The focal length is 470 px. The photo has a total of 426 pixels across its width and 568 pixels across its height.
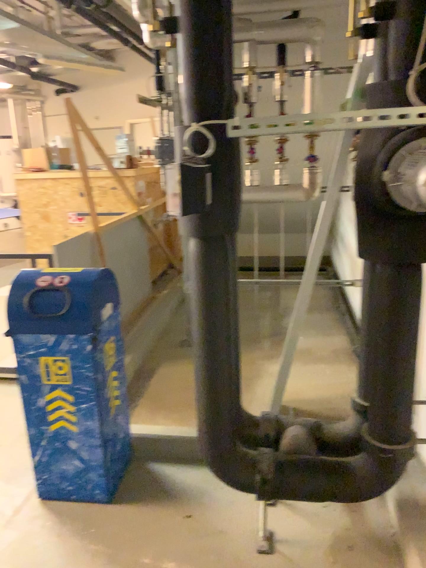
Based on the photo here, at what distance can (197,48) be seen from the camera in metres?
1.44

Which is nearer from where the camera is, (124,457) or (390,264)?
(390,264)

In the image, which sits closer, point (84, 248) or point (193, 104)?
point (193, 104)

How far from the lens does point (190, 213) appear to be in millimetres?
1493

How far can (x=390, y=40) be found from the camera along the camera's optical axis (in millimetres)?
1422

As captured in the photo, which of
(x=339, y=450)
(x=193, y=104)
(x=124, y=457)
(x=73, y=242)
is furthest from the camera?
(x=73, y=242)

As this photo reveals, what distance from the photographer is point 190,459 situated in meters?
2.46

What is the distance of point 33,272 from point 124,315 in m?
2.29

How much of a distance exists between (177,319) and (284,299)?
1.07 metres

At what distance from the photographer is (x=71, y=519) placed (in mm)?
2115

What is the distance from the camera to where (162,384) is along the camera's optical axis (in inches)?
129

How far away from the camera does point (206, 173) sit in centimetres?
142

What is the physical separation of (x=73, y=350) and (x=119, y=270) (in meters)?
2.33

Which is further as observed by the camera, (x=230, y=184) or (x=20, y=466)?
(x=20, y=466)

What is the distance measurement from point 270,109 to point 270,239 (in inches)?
45.3

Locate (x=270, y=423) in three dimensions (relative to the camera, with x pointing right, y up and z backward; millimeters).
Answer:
(262, -654, -2117)

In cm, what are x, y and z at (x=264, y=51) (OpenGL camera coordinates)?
(35, 152, -318)

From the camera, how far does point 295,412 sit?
2766 mm

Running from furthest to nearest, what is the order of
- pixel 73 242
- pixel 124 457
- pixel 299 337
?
pixel 299 337, pixel 73 242, pixel 124 457

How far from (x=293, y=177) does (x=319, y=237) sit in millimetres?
1136

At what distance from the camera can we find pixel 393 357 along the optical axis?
5.34 feet

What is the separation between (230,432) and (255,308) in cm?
222

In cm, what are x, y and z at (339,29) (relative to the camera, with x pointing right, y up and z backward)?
(85, 167, -317)
